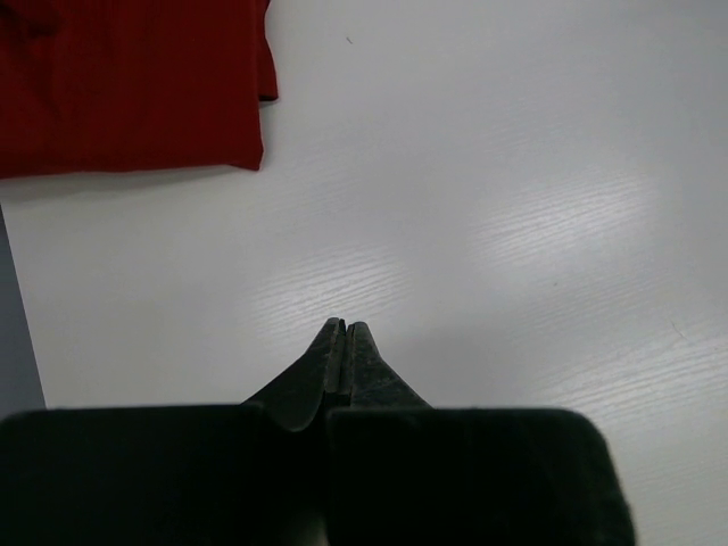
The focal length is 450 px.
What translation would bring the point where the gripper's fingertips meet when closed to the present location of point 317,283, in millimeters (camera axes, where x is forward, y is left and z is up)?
(159, 28, 13)

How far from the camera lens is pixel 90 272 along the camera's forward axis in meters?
0.316

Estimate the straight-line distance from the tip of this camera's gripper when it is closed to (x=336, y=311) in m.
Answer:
0.157

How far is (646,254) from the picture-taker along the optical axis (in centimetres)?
30.1

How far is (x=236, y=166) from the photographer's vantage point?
0.315 m

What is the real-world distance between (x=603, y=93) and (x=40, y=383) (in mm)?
450

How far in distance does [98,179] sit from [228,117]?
11.5cm

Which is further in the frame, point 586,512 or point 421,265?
point 421,265

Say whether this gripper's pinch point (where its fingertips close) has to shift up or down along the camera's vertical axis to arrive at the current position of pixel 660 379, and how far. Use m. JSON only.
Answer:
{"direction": "down", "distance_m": 0.050}

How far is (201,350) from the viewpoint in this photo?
0.307 meters

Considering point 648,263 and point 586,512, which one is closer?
point 586,512

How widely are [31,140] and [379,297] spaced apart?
23.6 centimetres

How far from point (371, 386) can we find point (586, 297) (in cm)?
25.7

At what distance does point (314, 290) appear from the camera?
30.8cm

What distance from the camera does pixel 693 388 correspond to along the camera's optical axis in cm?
29.0

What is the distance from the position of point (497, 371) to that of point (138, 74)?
29.7 cm

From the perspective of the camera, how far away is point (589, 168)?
12.13 inches

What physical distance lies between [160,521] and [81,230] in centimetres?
35.2

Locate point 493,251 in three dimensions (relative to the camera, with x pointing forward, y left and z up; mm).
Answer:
(305, -86, 19)

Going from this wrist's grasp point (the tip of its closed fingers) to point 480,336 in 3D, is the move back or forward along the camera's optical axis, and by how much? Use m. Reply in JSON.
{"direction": "forward", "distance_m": 0.150}

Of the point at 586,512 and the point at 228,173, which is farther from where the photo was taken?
the point at 228,173

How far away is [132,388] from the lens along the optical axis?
12.07 inches

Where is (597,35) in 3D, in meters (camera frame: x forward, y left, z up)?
(0.318, -0.167, 0.176)

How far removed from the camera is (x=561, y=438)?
0.033m

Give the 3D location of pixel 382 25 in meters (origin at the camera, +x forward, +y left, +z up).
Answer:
(0.325, -0.011, 0.187)
